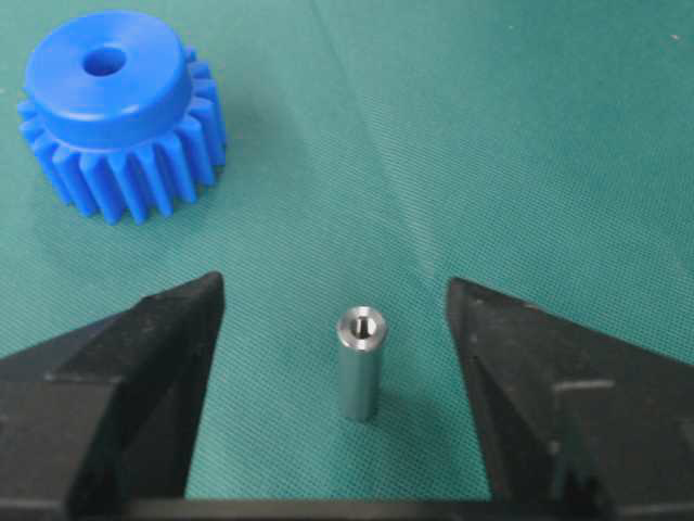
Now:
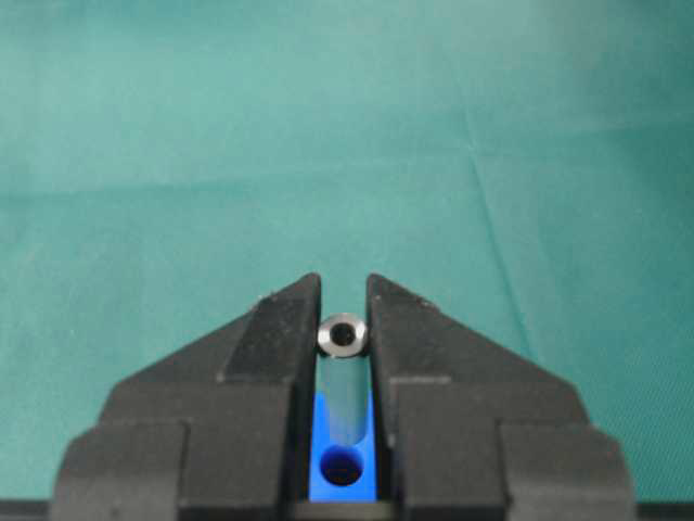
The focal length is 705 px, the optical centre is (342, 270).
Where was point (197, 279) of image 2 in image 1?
out of view
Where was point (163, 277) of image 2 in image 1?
out of view
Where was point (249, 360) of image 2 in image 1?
on the gripper
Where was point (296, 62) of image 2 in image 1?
out of view
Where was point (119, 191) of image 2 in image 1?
out of view
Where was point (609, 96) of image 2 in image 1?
out of view
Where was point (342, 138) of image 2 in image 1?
out of view
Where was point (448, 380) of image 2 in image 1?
on the gripper
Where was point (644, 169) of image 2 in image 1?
out of view
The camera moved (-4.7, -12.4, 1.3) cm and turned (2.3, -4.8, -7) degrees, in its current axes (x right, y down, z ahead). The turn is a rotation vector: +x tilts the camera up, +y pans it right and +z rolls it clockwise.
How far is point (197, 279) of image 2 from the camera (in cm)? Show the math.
In image 1: out of view, so can't triangulate
Estimated depth ≈ 30.6 cm
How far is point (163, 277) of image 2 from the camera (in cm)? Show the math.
In image 1: out of view, so can't triangulate
Estimated depth ≈ 30.6 cm
